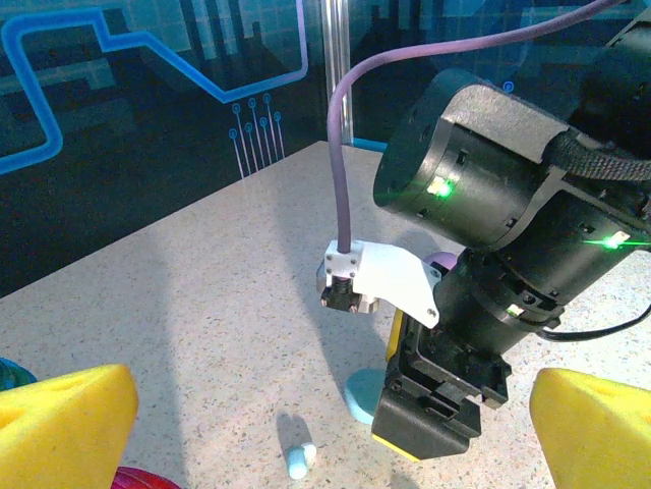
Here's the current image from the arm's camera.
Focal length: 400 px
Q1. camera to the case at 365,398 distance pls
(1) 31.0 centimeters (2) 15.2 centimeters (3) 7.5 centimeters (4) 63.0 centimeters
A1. (1) 31.0 centimeters

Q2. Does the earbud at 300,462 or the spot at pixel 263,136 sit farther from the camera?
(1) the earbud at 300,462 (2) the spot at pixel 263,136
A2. (2) the spot at pixel 263,136

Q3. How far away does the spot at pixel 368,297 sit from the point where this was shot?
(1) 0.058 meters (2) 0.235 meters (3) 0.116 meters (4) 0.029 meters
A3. (2) 0.235 meters

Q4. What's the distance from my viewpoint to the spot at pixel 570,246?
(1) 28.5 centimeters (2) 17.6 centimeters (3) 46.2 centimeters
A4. (2) 17.6 centimeters

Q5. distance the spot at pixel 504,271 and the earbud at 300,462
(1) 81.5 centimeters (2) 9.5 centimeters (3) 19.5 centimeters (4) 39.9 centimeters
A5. (3) 19.5 centimeters

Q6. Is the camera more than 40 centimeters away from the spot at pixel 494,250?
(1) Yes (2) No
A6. (2) No

